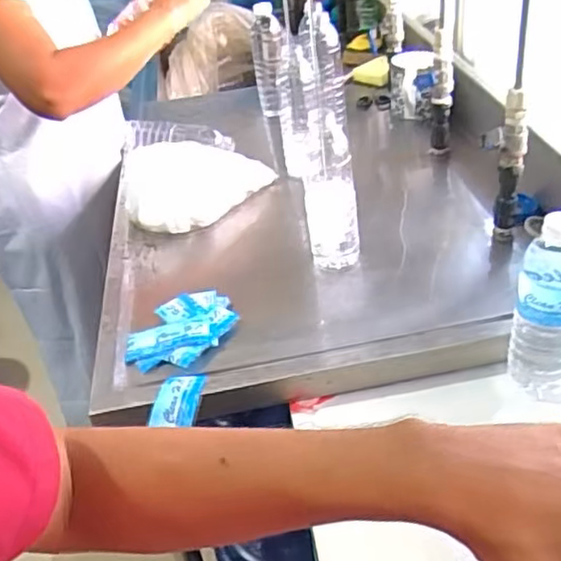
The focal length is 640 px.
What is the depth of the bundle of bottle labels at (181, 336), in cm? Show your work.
Opposite edges: (135, 366), (227, 297)
True size ≈ 13.7 cm
Size in the image = √((227 − 135)² + (366 − 297)²) = 115 px
Distance = focal length × true size ÷ size in the image = 640 × 13.7 ÷ 115 = 76.2 cm
